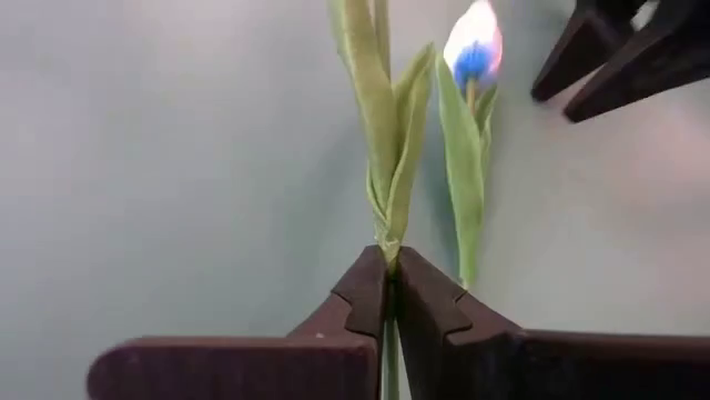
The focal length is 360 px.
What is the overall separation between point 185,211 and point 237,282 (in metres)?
0.033

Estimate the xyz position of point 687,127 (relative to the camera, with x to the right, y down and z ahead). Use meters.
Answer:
(0.266, -0.061, 0.286)

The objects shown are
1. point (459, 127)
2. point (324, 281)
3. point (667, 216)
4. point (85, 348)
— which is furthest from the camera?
point (667, 216)

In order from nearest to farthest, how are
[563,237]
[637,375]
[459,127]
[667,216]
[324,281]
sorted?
[637,375]
[324,281]
[459,127]
[563,237]
[667,216]

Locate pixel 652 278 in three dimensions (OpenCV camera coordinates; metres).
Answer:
(0.185, 0.047, 0.222)

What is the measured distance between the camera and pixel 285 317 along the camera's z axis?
13.7 cm

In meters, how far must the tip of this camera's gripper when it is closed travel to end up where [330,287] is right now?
0.046

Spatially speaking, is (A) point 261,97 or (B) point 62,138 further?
(A) point 261,97

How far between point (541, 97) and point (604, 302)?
128 mm

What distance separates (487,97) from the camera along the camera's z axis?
18.8cm

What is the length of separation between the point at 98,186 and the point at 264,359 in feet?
0.414

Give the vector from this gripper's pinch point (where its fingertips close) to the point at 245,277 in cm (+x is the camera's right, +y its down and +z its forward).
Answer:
(-5.3, 0.9, 2.7)

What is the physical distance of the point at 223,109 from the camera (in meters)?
0.152

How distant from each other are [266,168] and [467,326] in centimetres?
11.2

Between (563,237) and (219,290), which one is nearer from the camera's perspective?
(219,290)

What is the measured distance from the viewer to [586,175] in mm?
227

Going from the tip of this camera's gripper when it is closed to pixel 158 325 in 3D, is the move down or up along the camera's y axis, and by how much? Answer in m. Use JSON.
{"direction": "down", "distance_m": 0.022}

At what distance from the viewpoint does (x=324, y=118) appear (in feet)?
0.554

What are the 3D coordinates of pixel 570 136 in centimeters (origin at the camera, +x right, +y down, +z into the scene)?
(13.9, -4.4, 23.2)

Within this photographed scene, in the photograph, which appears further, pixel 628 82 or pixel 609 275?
pixel 609 275

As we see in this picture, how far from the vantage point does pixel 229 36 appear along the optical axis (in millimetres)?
163

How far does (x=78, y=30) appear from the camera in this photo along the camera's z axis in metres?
0.140

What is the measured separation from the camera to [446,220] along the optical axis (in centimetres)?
17.9

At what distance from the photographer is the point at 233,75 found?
0.158 metres

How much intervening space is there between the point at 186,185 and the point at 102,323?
0.054 m

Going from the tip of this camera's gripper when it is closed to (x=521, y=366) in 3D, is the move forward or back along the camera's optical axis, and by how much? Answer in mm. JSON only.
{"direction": "back", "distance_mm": 70}

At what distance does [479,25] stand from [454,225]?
0.102 m
